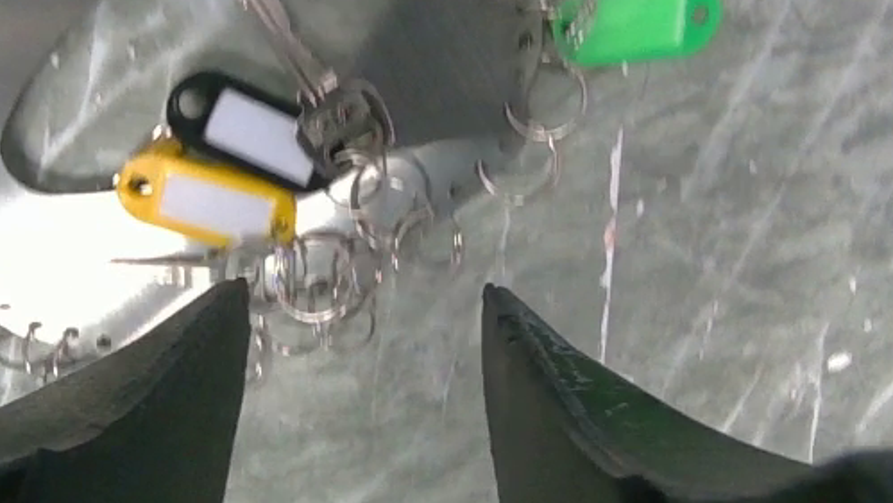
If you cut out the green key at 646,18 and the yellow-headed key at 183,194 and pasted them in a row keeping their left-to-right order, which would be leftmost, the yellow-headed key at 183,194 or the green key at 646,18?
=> the yellow-headed key
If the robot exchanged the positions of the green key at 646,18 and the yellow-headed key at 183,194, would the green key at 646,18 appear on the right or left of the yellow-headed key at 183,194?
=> left
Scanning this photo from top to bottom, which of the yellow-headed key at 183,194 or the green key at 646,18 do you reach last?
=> the yellow-headed key
